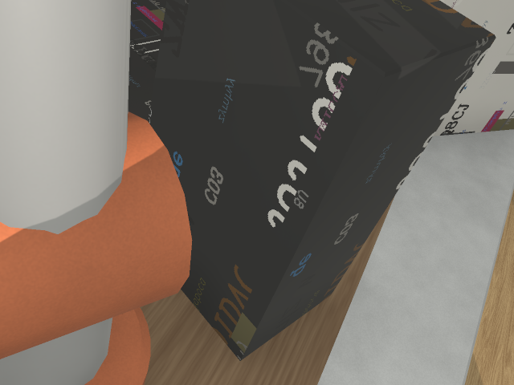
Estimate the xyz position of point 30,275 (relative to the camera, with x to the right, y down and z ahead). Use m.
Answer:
(-0.052, 0.019, 0.119)

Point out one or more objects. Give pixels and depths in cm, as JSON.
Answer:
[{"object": "box", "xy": [296, 139], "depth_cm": 16.7}]

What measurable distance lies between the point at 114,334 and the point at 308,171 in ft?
0.322

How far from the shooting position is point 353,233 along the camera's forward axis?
226mm

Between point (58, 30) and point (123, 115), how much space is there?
0.099 feet

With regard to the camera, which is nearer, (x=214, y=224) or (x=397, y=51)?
(x=397, y=51)

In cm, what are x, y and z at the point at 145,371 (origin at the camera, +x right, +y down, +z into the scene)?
(-4.1, 6.7, 19.6)

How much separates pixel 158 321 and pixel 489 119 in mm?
334

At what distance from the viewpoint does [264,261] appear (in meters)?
0.202

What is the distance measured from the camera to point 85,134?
0.112 meters

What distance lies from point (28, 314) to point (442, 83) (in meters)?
0.140

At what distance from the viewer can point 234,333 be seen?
0.780 ft

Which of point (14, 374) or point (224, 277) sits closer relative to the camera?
point (14, 374)

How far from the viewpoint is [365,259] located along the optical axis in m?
0.310

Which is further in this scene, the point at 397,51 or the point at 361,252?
the point at 361,252

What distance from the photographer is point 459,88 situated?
0.188 m

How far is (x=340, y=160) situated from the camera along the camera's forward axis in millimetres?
156

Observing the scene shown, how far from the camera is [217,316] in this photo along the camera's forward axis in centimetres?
24.4
